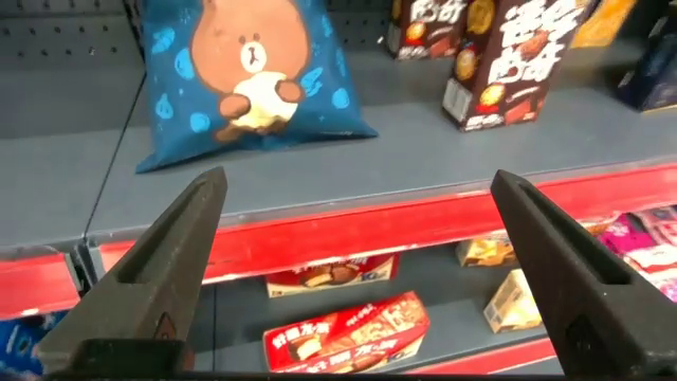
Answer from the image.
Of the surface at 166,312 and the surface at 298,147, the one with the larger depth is the surface at 298,147.
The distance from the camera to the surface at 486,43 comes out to 28.2 cm.
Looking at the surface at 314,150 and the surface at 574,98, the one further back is the surface at 574,98.
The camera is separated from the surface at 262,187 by 27.4 cm.
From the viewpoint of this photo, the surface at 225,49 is 24.0 cm away.
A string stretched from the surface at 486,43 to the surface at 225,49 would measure 20.5 cm.
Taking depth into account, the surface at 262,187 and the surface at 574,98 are 36.8 cm apart.
